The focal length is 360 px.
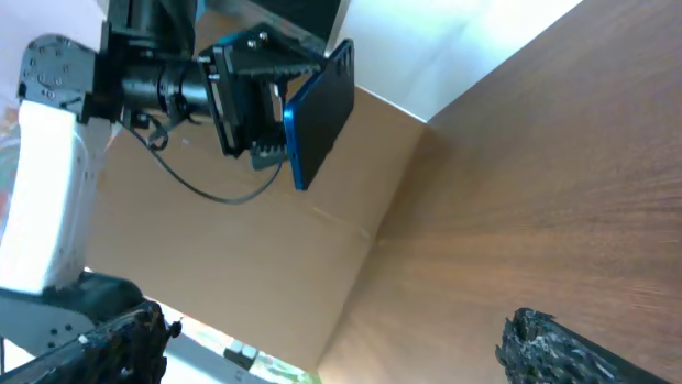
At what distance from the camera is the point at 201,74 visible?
11.58 inches

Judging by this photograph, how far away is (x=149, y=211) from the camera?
90.1 cm

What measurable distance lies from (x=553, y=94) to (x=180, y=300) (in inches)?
35.24

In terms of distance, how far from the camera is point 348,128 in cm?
105.9

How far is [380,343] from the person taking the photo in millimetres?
641

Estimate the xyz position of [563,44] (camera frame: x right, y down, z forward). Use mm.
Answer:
(345, -228, 549)

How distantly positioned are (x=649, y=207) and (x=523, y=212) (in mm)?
154

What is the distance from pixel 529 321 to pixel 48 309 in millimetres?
403

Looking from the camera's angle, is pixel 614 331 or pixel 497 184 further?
pixel 497 184

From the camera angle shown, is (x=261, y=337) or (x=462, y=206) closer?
(x=462, y=206)

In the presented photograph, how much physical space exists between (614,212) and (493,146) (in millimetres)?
296

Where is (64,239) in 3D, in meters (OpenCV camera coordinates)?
(-0.270, 0.046, 0.345)

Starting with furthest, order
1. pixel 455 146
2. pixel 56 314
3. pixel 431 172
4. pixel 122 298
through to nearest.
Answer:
pixel 431 172 > pixel 455 146 > pixel 122 298 > pixel 56 314

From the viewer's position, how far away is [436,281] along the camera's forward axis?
1.848 ft

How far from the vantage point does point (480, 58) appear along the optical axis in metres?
0.792

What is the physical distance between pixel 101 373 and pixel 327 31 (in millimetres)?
1017

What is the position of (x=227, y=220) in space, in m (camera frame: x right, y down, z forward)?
(-0.300, 0.075, 0.941)

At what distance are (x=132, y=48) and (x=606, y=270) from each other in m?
0.474

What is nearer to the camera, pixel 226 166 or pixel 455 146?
pixel 455 146

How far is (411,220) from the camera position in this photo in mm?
795

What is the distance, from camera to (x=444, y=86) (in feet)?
3.057

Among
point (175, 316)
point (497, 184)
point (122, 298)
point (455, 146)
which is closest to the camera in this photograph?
point (122, 298)

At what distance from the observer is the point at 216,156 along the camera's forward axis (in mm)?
960
